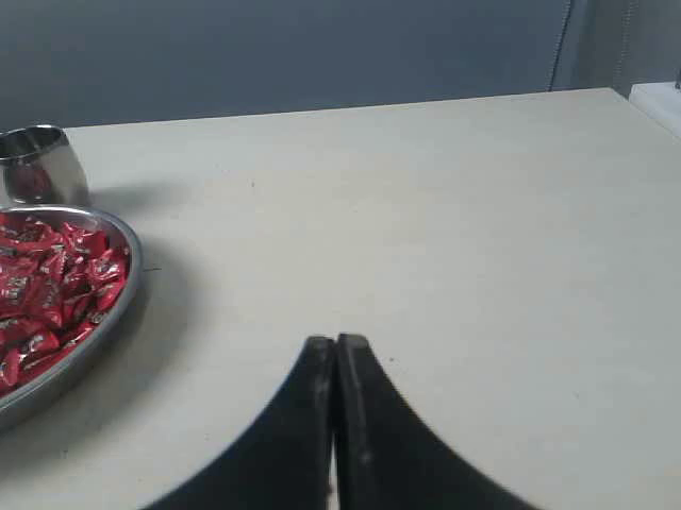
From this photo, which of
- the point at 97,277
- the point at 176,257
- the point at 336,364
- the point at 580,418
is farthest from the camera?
the point at 176,257

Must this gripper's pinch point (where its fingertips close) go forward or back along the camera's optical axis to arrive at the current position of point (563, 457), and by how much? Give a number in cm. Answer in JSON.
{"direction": "forward", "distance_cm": 16.0}

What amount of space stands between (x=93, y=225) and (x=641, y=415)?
0.409 metres

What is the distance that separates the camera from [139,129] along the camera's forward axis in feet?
2.116

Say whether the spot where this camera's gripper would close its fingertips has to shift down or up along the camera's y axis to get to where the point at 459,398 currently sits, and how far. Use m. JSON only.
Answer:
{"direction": "down", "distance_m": 0.067}

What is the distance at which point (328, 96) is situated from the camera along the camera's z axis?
2.811 feet

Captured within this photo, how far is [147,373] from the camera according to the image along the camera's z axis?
34.1cm

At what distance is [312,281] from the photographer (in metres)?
0.403

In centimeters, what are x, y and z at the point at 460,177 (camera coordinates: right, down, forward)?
(11.8, -5.3, 51.1)

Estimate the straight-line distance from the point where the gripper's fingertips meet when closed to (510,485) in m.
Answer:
0.200

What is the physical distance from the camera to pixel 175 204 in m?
0.501

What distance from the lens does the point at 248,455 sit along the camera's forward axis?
0.071m

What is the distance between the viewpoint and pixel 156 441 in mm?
301

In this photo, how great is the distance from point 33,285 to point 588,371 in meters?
0.364

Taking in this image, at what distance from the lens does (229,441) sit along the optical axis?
0.983 ft

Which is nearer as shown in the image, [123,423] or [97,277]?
[123,423]

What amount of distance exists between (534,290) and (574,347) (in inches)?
2.14

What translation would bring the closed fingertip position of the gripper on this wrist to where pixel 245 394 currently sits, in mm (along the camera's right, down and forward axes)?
(-57, 68, 203)

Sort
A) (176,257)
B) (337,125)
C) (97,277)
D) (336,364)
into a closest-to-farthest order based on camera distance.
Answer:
(336,364) < (97,277) < (176,257) < (337,125)

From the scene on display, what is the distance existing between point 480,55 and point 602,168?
0.407 m

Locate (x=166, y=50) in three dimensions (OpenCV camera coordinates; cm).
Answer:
(-25.8, -27.2, 79.0)

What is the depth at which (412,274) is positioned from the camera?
40.2 centimetres

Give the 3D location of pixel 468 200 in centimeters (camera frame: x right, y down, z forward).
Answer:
(11.8, -2.9, 47.9)

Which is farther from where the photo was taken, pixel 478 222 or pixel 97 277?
pixel 478 222

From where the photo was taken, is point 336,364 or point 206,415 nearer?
point 336,364

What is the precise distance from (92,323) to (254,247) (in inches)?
5.36

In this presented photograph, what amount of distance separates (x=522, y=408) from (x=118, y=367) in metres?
0.254
